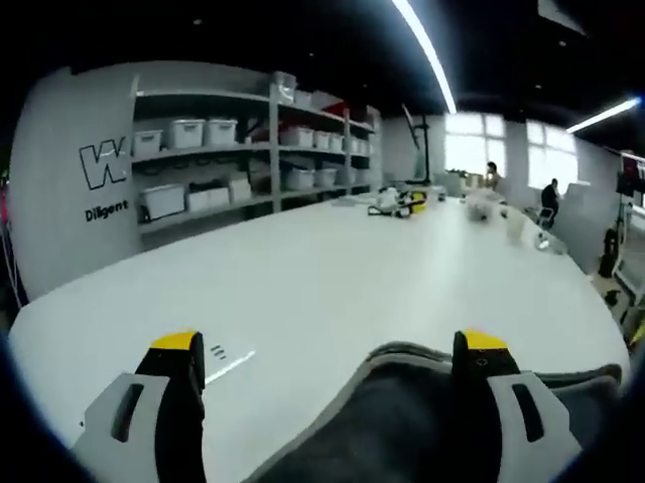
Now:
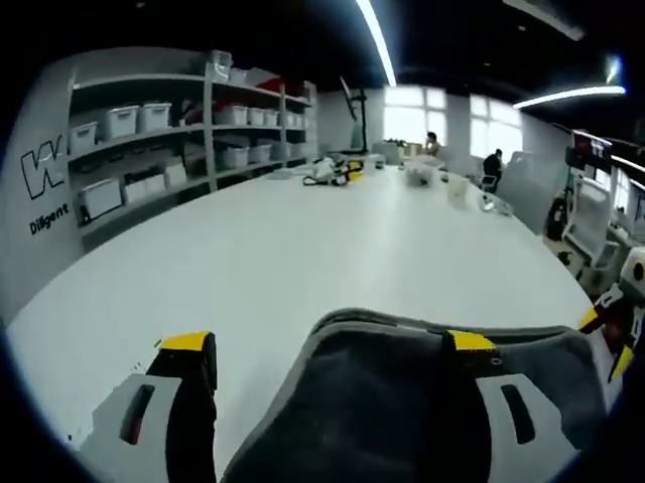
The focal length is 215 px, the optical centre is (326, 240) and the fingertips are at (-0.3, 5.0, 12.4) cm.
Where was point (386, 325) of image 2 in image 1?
[433, 360]
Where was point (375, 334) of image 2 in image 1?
[421, 369]
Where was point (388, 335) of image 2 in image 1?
[430, 369]
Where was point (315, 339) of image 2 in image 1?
[366, 368]
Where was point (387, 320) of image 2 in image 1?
[434, 356]
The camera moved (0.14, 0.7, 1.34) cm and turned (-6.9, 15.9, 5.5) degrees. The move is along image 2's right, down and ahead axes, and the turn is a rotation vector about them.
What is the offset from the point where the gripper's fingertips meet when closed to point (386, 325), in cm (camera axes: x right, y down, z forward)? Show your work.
Match in image 1: (433, 360)
Lens distortion: too large to triangulate
Depth by eye: about 16.9 cm
Right of the camera: about 5.2 cm
Down from the camera: about 7.3 cm
From the fingertips = (right, down, depth) - fingertips = (5.2, 7.3, 16.9) - (-0.3, 5.0, 12.4) = (5.5, 2.3, 4.5) cm
If I closed now, would that point be between the fingertips? no
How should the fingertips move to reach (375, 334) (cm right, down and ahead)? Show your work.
Match in image 1: (421, 369)
Lens distortion: too large to triangulate
Depth by eye: about 16.1 cm
Right of the camera: about 4.0 cm
Down from the camera: about 7.7 cm
From the fingertips = (right, down, depth) - fingertips = (4.0, 7.7, 16.1) - (-0.3, 5.0, 12.4) = (4.3, 2.7, 3.7) cm
If I closed now, would that point be between the fingertips? no
